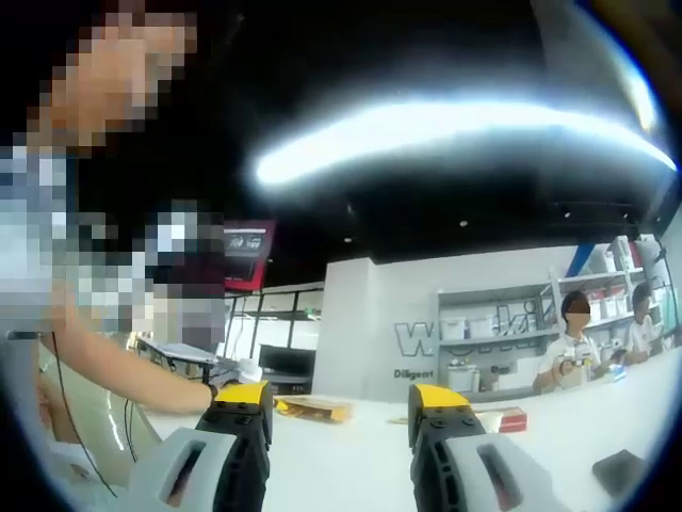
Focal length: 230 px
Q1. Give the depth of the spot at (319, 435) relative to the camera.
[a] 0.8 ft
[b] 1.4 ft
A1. [b] 1.4 ft

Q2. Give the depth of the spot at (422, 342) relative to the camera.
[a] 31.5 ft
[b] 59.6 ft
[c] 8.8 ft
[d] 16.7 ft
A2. [c] 8.8 ft

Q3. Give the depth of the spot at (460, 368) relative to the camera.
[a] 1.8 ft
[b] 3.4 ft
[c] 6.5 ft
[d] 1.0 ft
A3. [c] 6.5 ft

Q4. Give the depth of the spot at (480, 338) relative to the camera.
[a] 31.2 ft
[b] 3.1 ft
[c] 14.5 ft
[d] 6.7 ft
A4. [d] 6.7 ft

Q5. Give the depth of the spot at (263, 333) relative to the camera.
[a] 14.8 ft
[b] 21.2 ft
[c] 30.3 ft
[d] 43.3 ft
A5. [a] 14.8 ft

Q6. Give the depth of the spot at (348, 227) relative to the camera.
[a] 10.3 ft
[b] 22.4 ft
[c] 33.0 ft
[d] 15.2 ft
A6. [a] 10.3 ft

